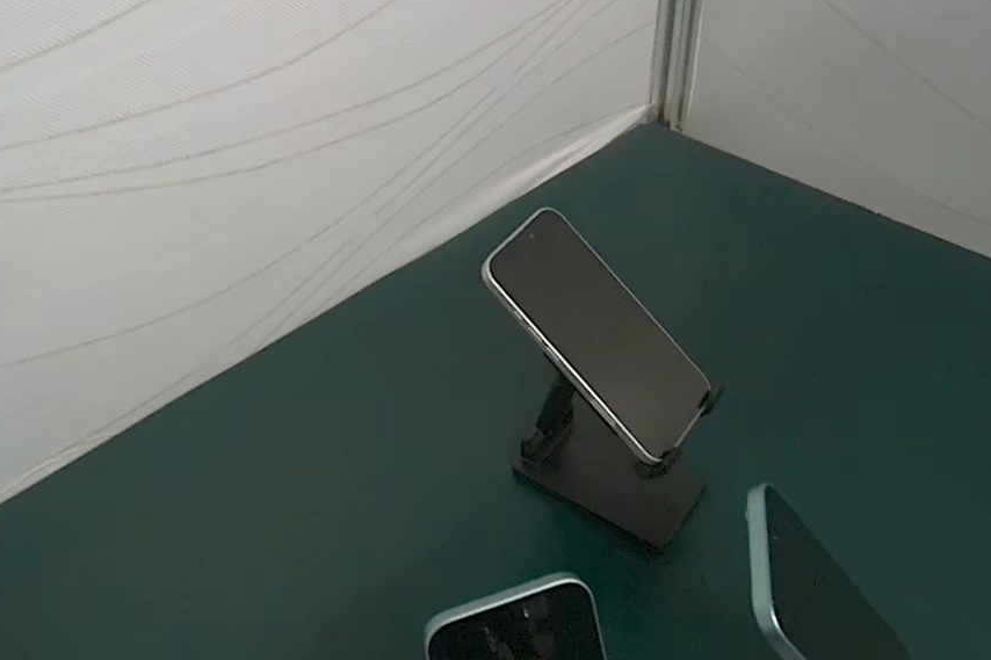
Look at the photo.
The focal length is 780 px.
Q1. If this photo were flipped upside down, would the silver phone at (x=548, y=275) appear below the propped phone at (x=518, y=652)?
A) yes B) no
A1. A

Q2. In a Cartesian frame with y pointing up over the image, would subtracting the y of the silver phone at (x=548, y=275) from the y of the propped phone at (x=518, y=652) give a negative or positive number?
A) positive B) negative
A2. B

